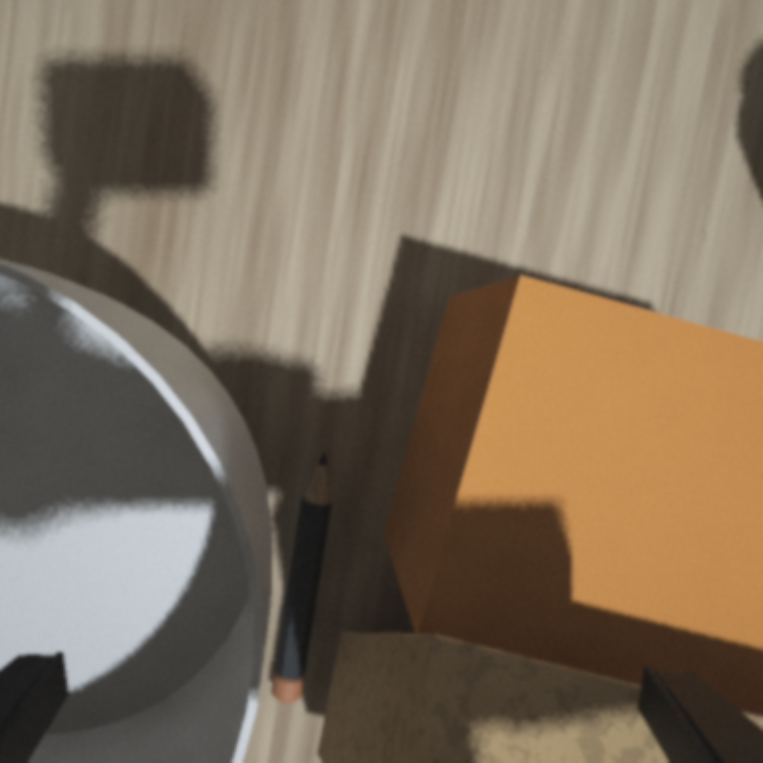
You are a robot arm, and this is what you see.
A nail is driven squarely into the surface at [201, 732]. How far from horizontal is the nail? 4°
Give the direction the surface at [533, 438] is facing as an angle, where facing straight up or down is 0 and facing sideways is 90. 0°
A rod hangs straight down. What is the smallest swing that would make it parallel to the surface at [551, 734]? 62°
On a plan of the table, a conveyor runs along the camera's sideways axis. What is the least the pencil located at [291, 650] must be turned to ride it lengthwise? 81°
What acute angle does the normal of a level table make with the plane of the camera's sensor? 83°
